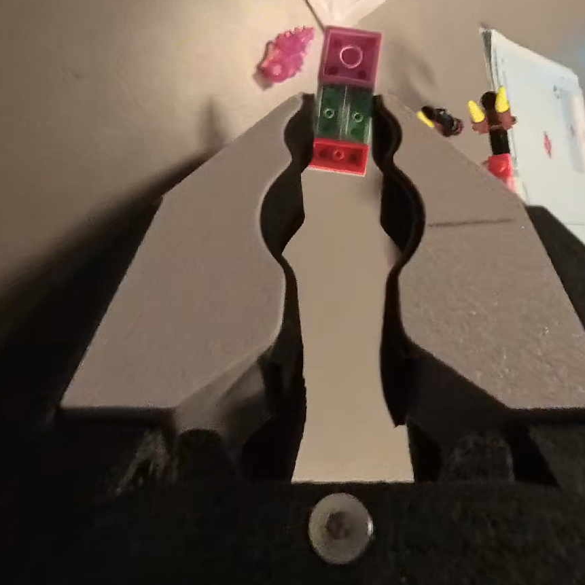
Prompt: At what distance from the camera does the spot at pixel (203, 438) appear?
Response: The depth is 6.8 cm.

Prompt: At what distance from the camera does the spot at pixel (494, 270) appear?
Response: The depth is 8.2 cm.

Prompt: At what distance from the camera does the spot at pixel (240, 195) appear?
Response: The depth is 9.8 cm.

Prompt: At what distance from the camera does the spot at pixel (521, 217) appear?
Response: The depth is 8.9 cm.

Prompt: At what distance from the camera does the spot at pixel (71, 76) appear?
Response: The depth is 12.4 cm.

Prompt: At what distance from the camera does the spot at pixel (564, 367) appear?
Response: The depth is 7.0 cm.

